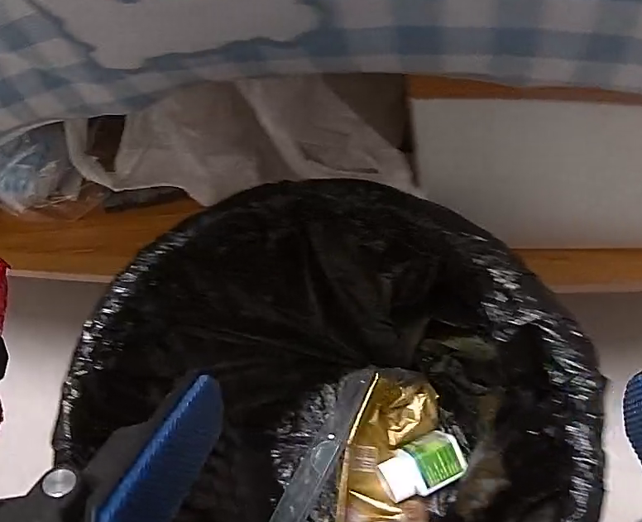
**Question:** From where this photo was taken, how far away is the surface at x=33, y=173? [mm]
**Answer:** Its depth is about 400 millimeters.

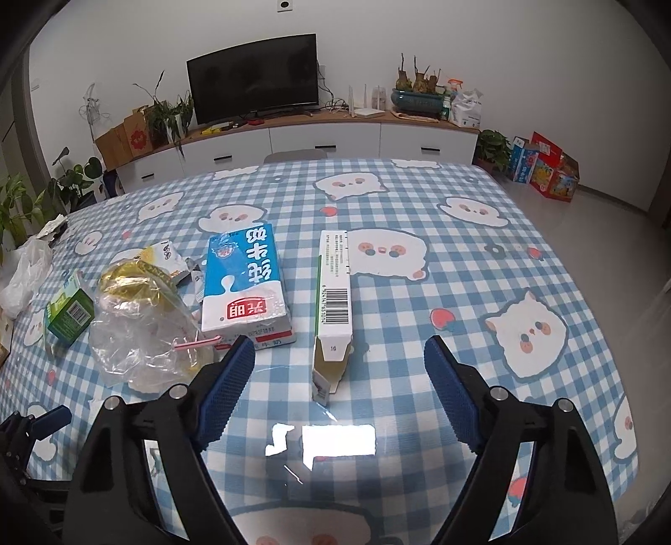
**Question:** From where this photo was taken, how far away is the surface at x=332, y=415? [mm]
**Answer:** Its depth is about 159 millimeters.

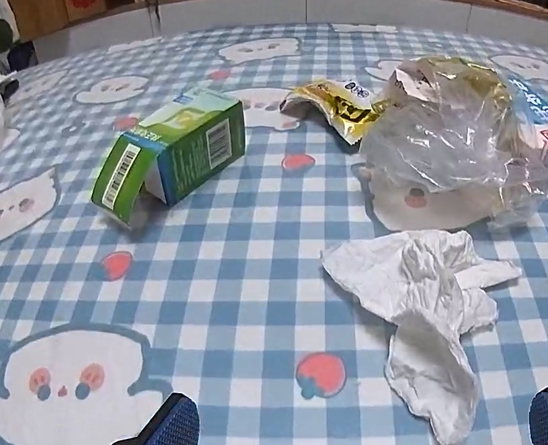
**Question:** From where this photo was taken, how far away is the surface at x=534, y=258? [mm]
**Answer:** Its depth is about 217 millimeters.

